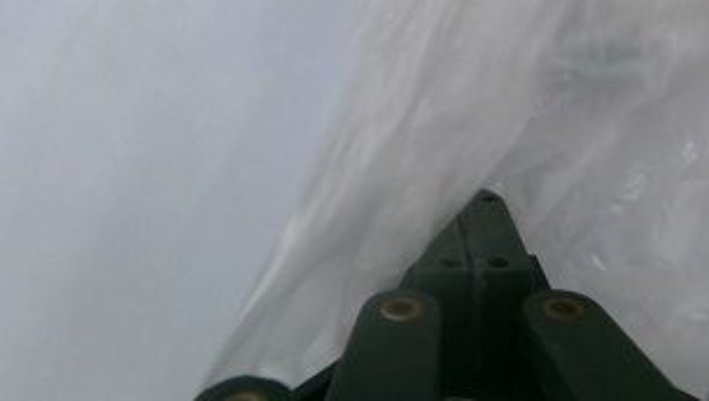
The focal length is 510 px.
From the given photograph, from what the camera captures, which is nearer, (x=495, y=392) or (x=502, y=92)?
(x=495, y=392)

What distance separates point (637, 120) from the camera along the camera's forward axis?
0.331 feet

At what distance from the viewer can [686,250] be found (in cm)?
10.8

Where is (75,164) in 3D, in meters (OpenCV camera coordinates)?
(-0.074, -0.010, 0.143)

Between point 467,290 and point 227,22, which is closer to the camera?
point 467,290

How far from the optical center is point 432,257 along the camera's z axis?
0.084m

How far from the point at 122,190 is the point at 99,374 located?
48mm

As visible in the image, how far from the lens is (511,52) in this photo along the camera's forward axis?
0.110 metres

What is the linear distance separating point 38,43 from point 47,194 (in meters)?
0.043

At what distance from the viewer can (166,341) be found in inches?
5.33

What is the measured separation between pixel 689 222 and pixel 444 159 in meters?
0.064

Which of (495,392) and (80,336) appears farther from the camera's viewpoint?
(80,336)

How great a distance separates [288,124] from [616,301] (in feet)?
0.291

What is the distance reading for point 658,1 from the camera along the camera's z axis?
0.119 meters

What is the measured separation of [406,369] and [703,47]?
0.114m

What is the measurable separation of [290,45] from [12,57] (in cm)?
7.9

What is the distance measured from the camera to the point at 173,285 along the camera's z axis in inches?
5.35

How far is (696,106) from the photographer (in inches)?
4.61

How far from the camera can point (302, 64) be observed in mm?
134

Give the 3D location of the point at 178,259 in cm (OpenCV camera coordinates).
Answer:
(-4.5, 1.5, 13.6)

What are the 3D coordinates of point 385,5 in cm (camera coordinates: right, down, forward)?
(0.8, -4.7, 12.0)
